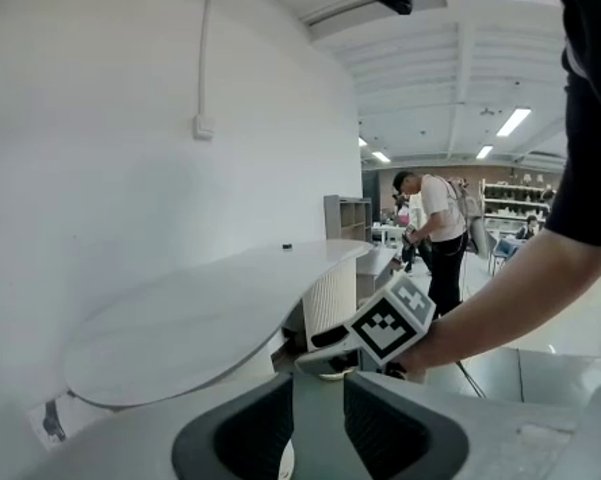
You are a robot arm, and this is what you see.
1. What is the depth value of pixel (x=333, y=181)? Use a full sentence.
From the lens, pixel (x=333, y=181) is about 181.4 centimetres away.
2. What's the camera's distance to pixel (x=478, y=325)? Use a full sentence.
The depth of pixel (x=478, y=325) is 14.9 centimetres.
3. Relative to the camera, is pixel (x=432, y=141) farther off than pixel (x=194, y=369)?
Yes
